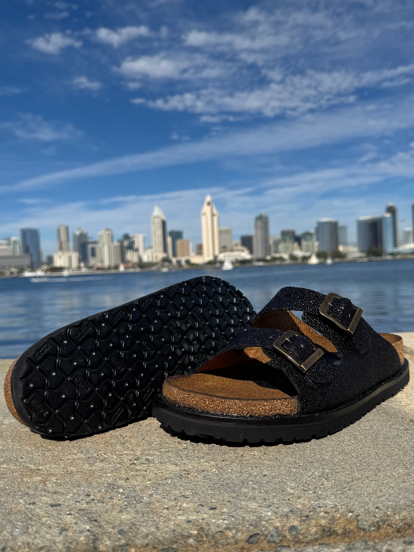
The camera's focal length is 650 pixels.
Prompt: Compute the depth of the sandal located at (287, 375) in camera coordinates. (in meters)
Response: approximately 0.569 m

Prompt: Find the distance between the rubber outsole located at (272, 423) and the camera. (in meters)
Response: approximately 0.557 m

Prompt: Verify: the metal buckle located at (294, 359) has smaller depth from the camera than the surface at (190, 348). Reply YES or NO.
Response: YES

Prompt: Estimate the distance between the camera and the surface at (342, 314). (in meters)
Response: approximately 0.630 m

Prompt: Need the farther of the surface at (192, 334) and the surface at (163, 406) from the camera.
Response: the surface at (192, 334)

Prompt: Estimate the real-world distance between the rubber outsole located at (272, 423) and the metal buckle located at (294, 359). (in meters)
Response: approximately 0.058 m

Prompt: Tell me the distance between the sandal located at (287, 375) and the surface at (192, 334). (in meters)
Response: approximately 0.139 m

